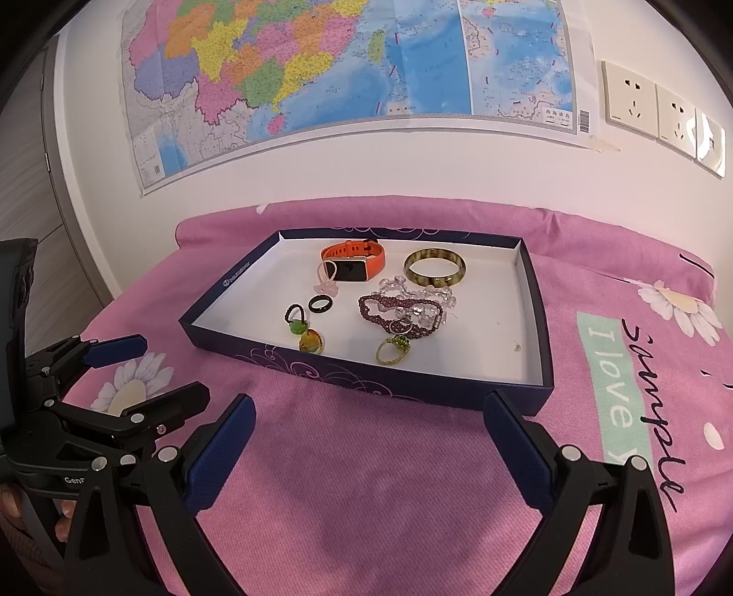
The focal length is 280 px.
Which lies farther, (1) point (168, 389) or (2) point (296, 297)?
(2) point (296, 297)

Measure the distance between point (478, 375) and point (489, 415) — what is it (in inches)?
3.32

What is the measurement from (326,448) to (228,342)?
113 mm

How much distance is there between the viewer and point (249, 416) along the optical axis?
9.6cm

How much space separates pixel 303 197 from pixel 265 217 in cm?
7.4

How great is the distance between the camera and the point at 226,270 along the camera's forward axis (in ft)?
1.157

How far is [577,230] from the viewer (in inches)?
10.57

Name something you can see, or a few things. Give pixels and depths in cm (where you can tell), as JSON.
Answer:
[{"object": "black ring", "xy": [320, 303]}, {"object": "dark blue tray", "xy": [211, 330]}, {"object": "maroon beaded bracelet", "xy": [394, 317]}, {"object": "orange smartwatch", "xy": [353, 262], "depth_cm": 26.3}, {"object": "green-brown bangle", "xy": [434, 267]}]

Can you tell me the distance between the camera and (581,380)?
0.506ft

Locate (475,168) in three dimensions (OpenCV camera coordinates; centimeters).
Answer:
(13.3, -18.5, 29.6)

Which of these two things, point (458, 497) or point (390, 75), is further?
point (390, 75)

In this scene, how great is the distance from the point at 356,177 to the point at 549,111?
275 millimetres

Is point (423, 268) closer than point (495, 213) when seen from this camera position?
Yes

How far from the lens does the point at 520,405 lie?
140 millimetres

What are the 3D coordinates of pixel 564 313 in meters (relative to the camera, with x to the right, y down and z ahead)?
(0.175, -0.003, 0.205)

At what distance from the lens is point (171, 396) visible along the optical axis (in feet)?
0.359

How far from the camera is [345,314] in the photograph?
0.241 metres

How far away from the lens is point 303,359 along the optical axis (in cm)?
17.7
